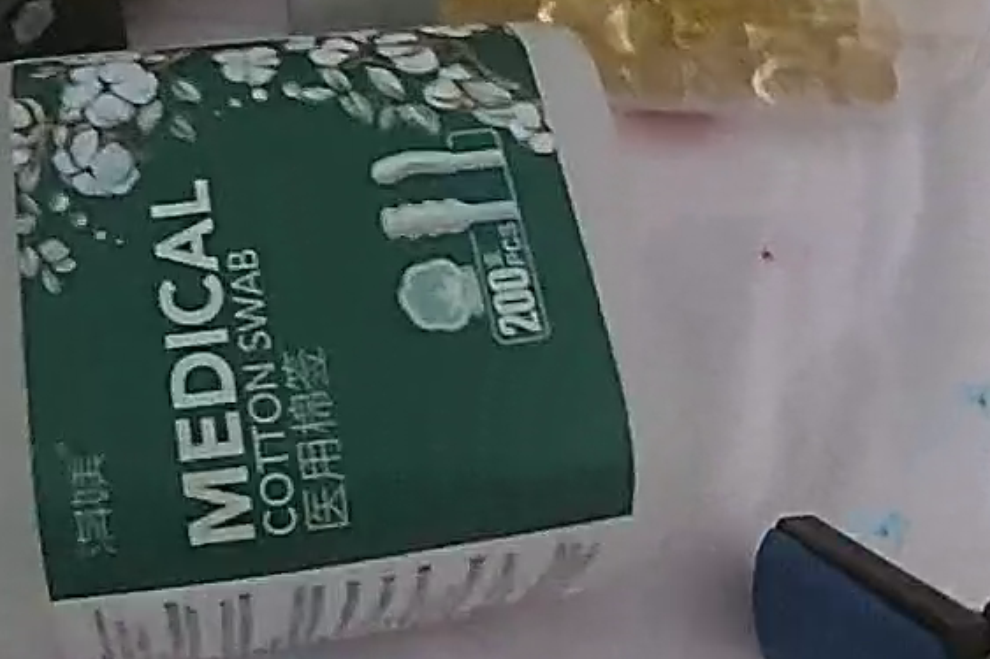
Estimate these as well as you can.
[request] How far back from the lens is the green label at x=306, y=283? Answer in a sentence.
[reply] The camera is separated from the green label at x=306, y=283 by 0.121 m.
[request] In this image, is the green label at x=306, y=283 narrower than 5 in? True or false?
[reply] True.
